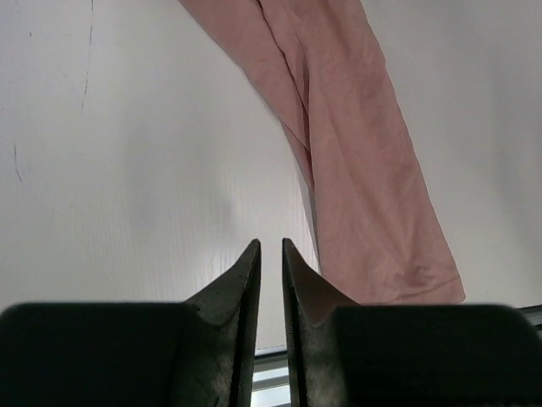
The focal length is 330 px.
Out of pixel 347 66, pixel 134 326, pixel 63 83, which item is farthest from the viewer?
pixel 347 66

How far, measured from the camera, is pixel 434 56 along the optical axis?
0.347 metres

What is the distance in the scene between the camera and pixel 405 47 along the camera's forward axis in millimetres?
339

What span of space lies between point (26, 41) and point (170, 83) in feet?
0.364

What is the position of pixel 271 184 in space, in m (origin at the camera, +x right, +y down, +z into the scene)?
(-0.001, -0.021, 0.311)

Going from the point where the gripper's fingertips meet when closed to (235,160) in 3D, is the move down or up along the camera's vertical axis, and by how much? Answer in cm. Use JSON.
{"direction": "up", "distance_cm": 6.0}

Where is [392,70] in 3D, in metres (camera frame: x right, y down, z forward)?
(0.123, -0.139, 0.336)

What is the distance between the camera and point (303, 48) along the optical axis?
303 millimetres

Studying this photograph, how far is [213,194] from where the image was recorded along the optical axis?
299 mm

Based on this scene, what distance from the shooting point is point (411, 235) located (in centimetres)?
34.4

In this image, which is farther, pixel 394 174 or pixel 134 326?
pixel 394 174

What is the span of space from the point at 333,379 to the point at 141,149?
0.921ft

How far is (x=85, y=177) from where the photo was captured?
27.4 cm

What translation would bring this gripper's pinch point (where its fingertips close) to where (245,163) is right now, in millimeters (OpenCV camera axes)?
(-23, -58, 156)

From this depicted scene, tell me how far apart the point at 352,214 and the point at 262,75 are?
0.510 ft

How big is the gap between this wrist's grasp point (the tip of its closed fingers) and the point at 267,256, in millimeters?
165

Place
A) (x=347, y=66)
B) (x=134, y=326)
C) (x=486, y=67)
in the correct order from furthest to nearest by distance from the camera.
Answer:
1. (x=486, y=67)
2. (x=347, y=66)
3. (x=134, y=326)

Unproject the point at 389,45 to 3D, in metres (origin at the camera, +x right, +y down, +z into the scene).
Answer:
(0.119, -0.165, 0.335)

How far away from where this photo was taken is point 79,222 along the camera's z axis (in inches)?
10.81

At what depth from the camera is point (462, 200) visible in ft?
1.197

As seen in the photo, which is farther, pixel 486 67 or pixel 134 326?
pixel 486 67

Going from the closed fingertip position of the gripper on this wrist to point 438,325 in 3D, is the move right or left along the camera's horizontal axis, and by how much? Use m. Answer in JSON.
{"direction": "right", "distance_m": 0.018}

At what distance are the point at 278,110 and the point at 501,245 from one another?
0.304 meters

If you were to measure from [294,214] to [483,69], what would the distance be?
0.881ft

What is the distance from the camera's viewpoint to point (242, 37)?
0.296m

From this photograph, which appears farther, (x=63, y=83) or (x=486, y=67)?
(x=486, y=67)

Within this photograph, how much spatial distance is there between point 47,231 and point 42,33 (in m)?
0.159
